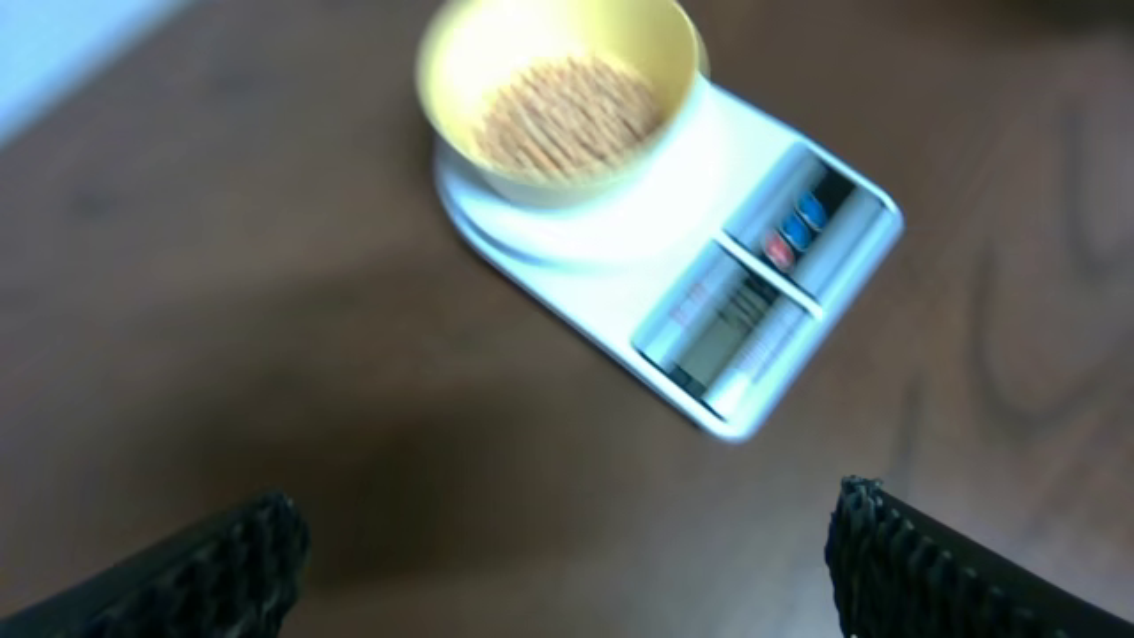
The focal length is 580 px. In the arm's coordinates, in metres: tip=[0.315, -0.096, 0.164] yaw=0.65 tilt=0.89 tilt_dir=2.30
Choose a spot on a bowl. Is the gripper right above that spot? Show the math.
Bowl: pixel (489, 36)
Going straight down, the gripper lands at: (605, 560)
Error right in the image ~ -0.046 m
Error up in the image ~ 0.225 m
Image right, in the arm's axes = (cos(yaw), sin(yaw)) = (cos(0.65), sin(0.65)) = (0.796, 0.605)
Image up, in the arm's axes = (-sin(yaw), cos(yaw)) = (-0.605, 0.796)
Move = error right * image right + error up * image up = -0.046 * (0.796, 0.605) + 0.225 * (-0.605, 0.796) = (-0.173, 0.151) m
Goal = tip + move = (0.315, -0.096) + (-0.173, 0.151) = (0.142, 0.055) m
Length of the move = sqrt((-0.173)**2 + 0.151**2) = 0.230 m
Lined up (within 0.02 m)? 0.230 >= 0.02, so no
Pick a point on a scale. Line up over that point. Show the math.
Scale: pixel (702, 272)
Going straight down, the gripper lands at: (605, 560)
Error right in the image ~ 0.049 m
Error up in the image ~ 0.124 m
Image right, in the arm's axes = (cos(yaw), sin(yaw)) = (cos(0.65), sin(0.65)) = (0.796, 0.605)
Image up, in the arm's axes = (-sin(yaw), cos(yaw)) = (-0.605, 0.796)
Move = error right * image right + error up * image up = 0.049 * (0.796, 0.605) + 0.124 * (-0.605, 0.796) = (-0.036, 0.128) m
Goal = tip + move = (0.315, -0.096) + (-0.036, 0.128) = (0.279, 0.032) m
Length of the move = sqrt((-0.036)**2 + 0.128**2) = 0.133 m
Already lined up (within 0.02 m)? 0.133 >= 0.02, so no
